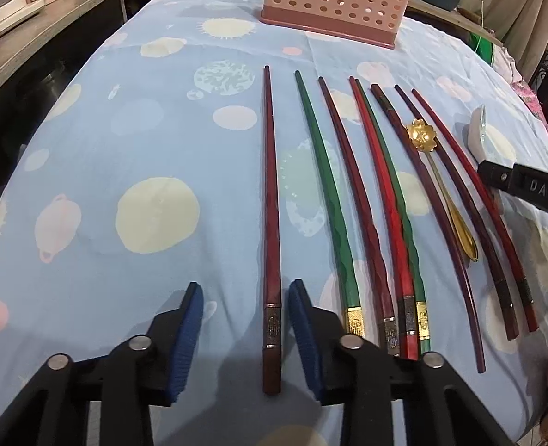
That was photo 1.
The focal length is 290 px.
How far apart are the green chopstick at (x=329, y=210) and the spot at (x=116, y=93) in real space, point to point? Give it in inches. about 7.6 inches
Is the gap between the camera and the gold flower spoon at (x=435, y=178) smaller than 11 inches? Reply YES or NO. YES
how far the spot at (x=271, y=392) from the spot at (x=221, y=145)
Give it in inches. about 5.5 inches
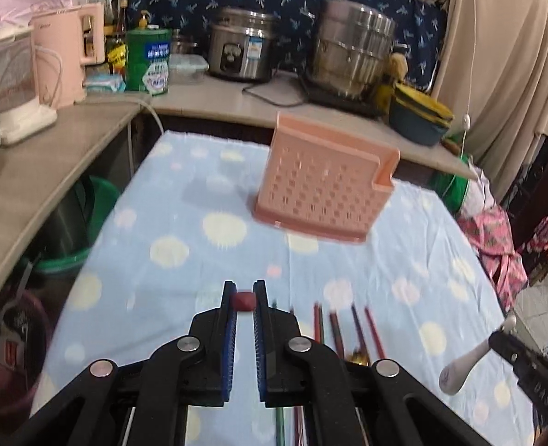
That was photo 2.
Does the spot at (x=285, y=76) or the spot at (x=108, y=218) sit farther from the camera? the spot at (x=285, y=76)
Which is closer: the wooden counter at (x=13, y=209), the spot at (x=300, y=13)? the wooden counter at (x=13, y=209)
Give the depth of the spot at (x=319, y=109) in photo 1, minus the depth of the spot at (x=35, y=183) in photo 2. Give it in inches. -3.8 inches
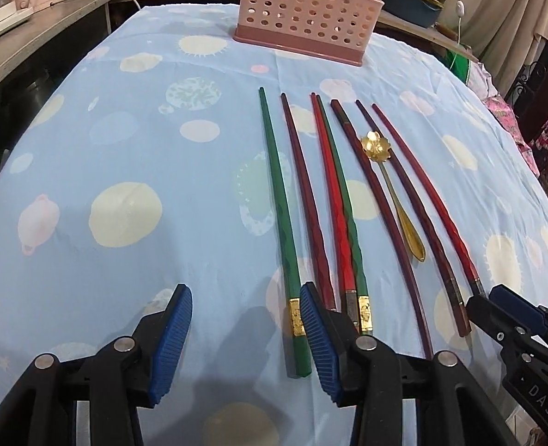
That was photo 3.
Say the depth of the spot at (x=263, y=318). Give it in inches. about 5.4 inches
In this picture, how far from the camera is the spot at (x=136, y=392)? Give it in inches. about 2.3 inches
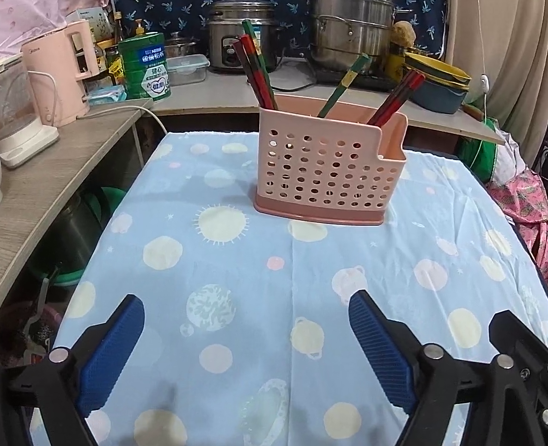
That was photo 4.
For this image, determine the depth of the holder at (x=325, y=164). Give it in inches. about 12.7 inches
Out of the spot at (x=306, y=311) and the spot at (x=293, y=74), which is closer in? the spot at (x=306, y=311)
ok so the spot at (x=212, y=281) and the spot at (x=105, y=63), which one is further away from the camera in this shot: the spot at (x=105, y=63)
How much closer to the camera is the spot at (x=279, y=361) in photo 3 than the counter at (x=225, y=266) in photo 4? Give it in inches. 7.3 inches
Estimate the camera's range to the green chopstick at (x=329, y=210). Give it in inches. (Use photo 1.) about 6.1 inches
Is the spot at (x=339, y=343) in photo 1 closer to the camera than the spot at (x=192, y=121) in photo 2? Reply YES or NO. YES
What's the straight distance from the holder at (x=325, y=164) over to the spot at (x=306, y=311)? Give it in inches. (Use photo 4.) about 6.5 inches
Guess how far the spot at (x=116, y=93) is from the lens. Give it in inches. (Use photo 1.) about 7.6 inches
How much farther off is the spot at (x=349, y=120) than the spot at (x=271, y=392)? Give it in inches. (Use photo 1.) about 3.8 inches
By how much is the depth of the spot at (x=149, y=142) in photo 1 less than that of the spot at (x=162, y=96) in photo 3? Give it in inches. 2.2 inches
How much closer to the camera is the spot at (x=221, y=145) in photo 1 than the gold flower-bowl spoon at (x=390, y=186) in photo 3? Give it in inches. 1.5 inches
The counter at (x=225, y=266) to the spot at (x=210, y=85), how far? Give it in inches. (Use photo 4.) about 25.7 inches
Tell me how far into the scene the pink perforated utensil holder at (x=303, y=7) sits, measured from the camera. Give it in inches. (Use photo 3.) about 11.0 inches
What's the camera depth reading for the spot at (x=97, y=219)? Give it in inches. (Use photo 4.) about 24.2 inches
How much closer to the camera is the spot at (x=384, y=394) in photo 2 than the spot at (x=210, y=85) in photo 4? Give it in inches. 27.9 inches
